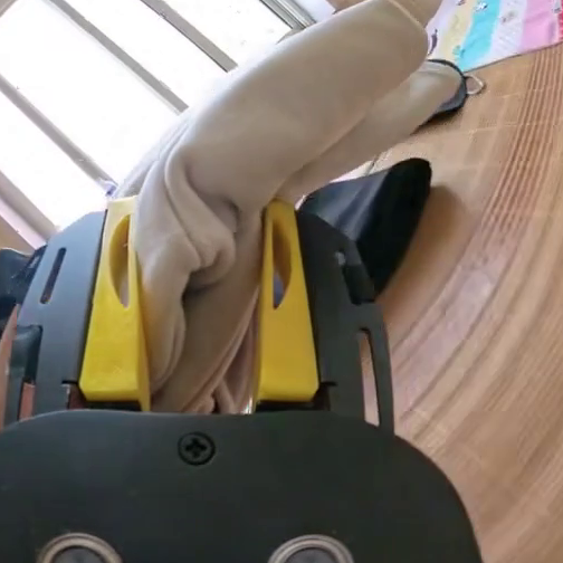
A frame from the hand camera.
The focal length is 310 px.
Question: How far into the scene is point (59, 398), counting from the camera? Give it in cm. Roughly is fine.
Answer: 5 cm

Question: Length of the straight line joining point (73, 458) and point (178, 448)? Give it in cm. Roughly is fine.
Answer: 2 cm

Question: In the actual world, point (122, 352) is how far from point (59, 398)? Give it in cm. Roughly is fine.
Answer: 2 cm

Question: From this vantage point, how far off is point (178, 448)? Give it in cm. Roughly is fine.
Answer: 5 cm

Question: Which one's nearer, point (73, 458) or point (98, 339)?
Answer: point (73, 458)

